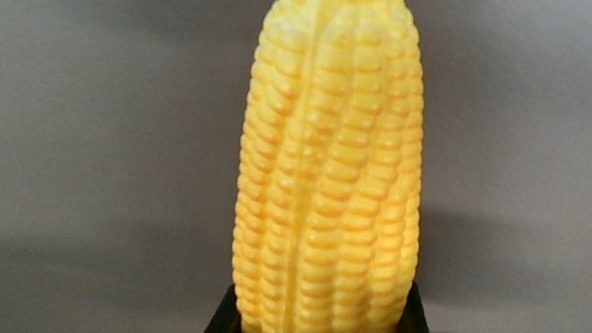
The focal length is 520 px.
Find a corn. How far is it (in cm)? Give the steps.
Pixel: (326, 231)
Endpoints: (241, 148), (421, 154)
Span in pixels = sqrt((421 - 241)**2 + (154 - 148)**2) = 180 px
Physical span ~ 4.0 cm
Distance from the camera = focal length * physical span / span in pixels = 520 * 4.0 / 180 = 11.6 cm
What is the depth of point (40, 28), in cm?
14.7
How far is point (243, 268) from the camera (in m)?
0.120
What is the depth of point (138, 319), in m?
0.178
